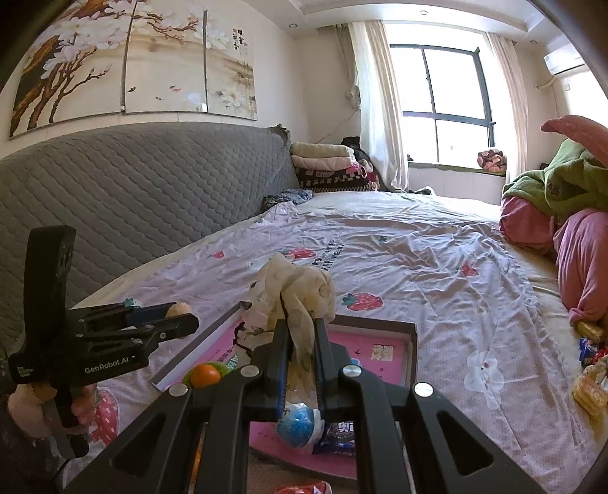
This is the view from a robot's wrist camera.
Query: Say whether pixel (214, 116) is located less than 30 inches from the camera that shot this. (Y/N)
Result: N
Query: How far apart, point to point, are pixel (155, 279) and pixel (365, 190)? Measure in inches. Leave out the unit.
Result: 65.9
Query: Pixel (240, 86): more than 20 inches from the lens or not? (Y/N)
Result: Y
Query: What's the camera's distance to pixel (209, 98)? Measure in inches. Leave out the unit.
Result: 45.2
Query: How far back from the lens is pixel (325, 358)? Measure in inches. Leave out the unit.
Result: 3.4
Query: Say the depth of pixel (365, 190). Measure in inches. Leave out the unit.
Result: 70.5
